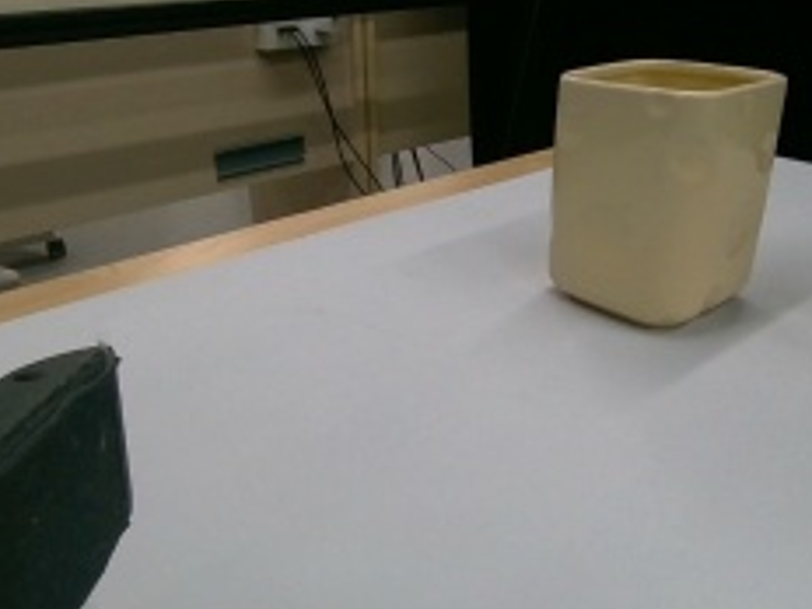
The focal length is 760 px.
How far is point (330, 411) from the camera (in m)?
0.30
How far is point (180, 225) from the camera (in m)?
2.26
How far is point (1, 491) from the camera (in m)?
0.07
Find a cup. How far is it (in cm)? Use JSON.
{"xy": [663, 187], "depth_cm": 32.3}
